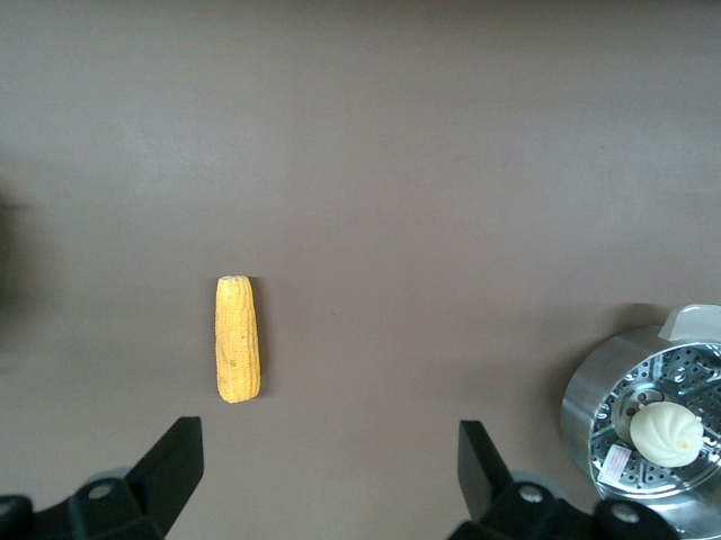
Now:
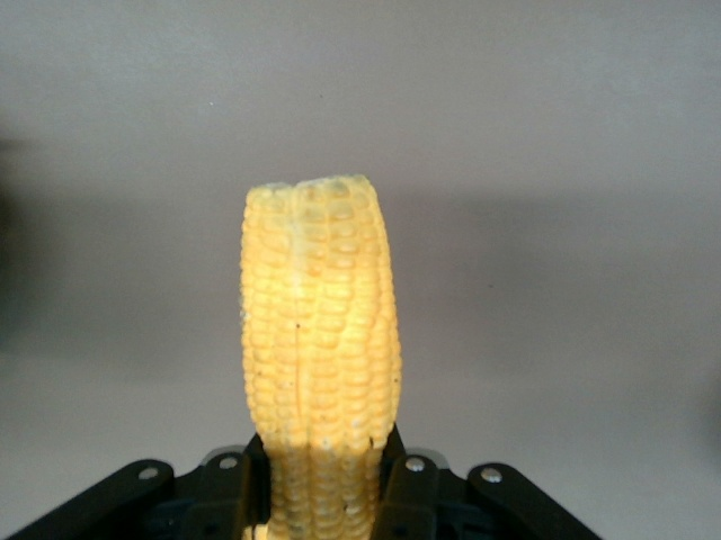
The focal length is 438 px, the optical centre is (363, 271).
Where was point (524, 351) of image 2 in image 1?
[365, 368]
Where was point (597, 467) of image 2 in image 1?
[439, 477]
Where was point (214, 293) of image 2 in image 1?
[137, 311]
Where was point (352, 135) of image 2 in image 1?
[232, 206]
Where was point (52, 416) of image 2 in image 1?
[14, 401]
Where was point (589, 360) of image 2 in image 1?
[418, 379]
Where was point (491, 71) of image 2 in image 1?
[322, 167]
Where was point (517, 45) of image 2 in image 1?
[338, 151]
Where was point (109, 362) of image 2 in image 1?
[61, 360]
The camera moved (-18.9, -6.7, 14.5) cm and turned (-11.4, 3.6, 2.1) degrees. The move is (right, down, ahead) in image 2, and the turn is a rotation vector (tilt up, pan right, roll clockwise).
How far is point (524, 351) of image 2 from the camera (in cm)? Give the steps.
Same point in image 1: (365, 368)
Lens distortion: small
With the camera's turn undone = (365, 368) rotated by (11.4, -3.6, -2.1) degrees = (340, 280)
Disparity in x = 340 - 524 = -184 px
Pixels from centre = 340 - 363 = -23 px
Depth = (focal length * move right - pixels from centre * move ahead) / disparity = (438 * (-18.9) - (-23) * 14.5) / (-184) = (-8278.2 - (-333.5)) / (-184) = -7944.7 / (-184) = 43.2 cm
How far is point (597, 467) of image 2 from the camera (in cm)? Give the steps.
Same point in image 1: (439, 477)
Lens distortion: small
With the camera's turn undone = (439, 477) rotated by (11.4, -3.6, -2.1) degrees = (412, 375)
Disparity in x = 412 - 597 = -185 px
Pixels from centre = 412 - 363 = 49 px
Depth = (focal length * move right - pixels from centre * move ahead) / disparity = (438 * (-18.9) - 49 * 14.5) / (-185) = (-8278.2 - 710.5) / (-185) = -8988.7 / (-185) = 48.6 cm
